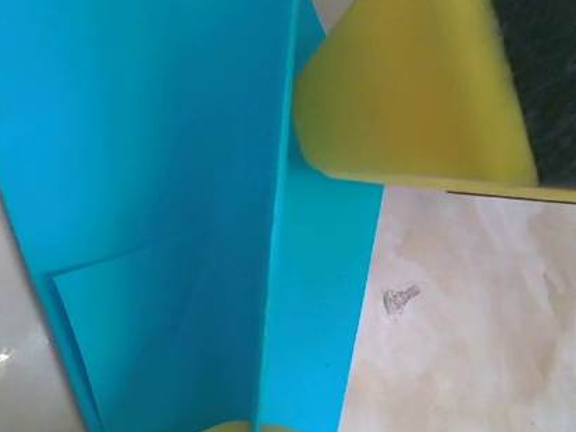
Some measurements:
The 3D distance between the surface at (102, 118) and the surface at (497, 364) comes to 0.122m.
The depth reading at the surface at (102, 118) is 0.102m.
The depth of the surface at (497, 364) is 0.154m.
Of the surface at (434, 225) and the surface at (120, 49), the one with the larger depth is the surface at (434, 225).
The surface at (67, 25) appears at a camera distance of 0.103m.
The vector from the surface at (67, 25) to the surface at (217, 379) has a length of 0.073m.
